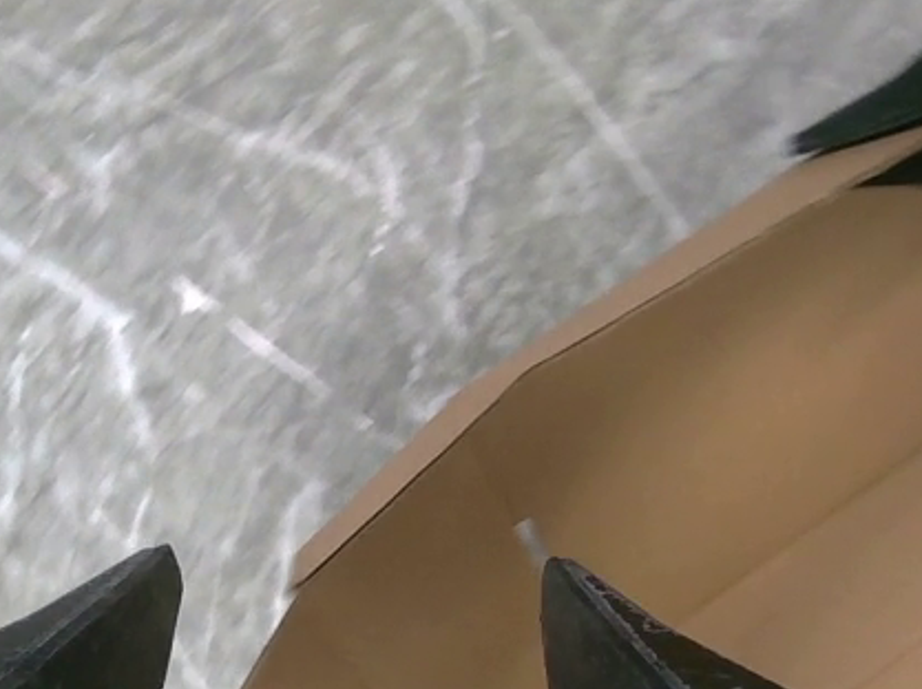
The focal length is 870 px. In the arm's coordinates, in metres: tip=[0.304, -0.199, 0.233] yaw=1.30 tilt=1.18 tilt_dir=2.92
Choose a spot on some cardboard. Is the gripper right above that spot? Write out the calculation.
Cardboard: at (710, 480)
Going straight down, the gripper lands at: (444, 669)
Offset right in the picture ≈ 0.099 m
Offset up in the picture ≈ 0.062 m
Picture right, in the arm's axes = (cos(yaw), sin(yaw)) = (cos(1.30), sin(1.30)) = (0.267, 0.964)
Picture up, in the arm's axes = (-sin(yaw), cos(yaw)) = (-0.964, 0.267)
Move = offset right * picture right + offset up * picture up = 0.099 * (0.267, 0.964) + 0.062 * (-0.964, 0.267) = (-0.033, 0.112) m
New position = tip + move = (0.304, -0.199) + (-0.033, 0.112) = (0.271, -0.087) m
Length of the move = sqrt((-0.033)^2 + 0.112^2) = 0.117 m
Lined up (within 0.02 m)? 0.117 >= 0.02, so no
